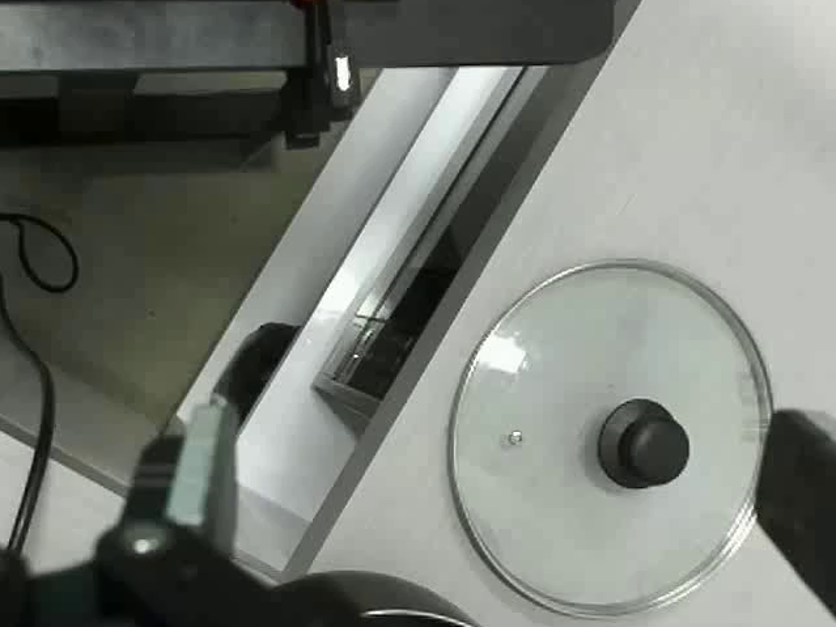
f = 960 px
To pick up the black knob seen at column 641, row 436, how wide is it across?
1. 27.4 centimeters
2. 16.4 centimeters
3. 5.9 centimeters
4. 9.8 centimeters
3
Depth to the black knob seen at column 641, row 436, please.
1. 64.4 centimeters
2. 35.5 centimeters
1
